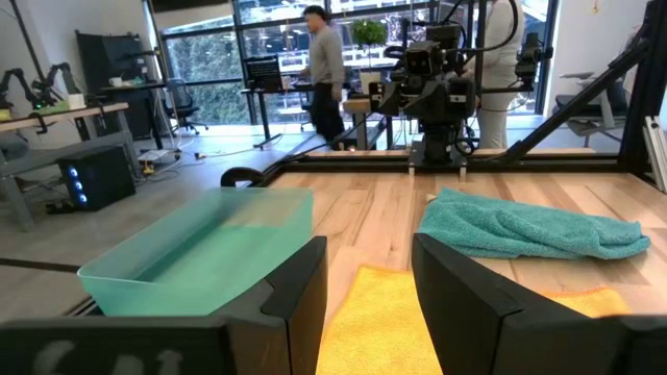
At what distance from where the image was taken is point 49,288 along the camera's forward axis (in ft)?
6.668

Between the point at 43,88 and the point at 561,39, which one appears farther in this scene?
the point at 561,39

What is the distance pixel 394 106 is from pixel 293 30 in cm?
407.7

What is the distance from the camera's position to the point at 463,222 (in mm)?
466

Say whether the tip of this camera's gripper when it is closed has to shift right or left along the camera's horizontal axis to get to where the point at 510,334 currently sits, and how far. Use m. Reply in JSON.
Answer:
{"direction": "right", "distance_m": 0.018}

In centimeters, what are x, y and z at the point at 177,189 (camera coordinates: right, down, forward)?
(-162.5, -2.2, 344.2)

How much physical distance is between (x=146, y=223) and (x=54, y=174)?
161.3 centimetres

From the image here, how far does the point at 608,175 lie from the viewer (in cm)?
64.4

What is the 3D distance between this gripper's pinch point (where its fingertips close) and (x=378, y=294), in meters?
0.290

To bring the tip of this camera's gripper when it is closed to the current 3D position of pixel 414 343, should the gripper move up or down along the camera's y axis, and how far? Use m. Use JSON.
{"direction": "down", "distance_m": 0.122}

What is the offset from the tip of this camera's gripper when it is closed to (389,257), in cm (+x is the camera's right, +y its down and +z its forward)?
(6.0, 6.9, 33.9)

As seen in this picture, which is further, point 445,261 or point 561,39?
point 561,39

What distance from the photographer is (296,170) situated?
829 millimetres

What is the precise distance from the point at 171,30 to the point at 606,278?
17.544 ft

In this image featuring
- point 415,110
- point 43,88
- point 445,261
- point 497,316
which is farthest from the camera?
point 43,88

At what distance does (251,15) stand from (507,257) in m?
4.610

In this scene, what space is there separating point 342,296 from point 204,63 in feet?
16.152

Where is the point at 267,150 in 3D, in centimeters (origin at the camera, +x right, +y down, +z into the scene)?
(-81.7, -48.1, 399.4)

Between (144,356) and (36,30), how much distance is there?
4.938 m

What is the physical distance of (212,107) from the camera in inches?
188.73

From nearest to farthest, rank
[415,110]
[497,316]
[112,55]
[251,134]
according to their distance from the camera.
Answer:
[497,316], [415,110], [112,55], [251,134]

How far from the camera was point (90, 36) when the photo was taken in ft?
12.238

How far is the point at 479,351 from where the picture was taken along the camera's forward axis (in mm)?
65

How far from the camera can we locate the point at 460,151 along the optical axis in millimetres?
732

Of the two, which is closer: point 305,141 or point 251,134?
point 305,141

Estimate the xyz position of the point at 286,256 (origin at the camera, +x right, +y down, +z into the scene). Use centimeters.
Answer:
(-6.6, 8.5, 44.0)

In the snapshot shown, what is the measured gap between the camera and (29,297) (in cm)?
195.5
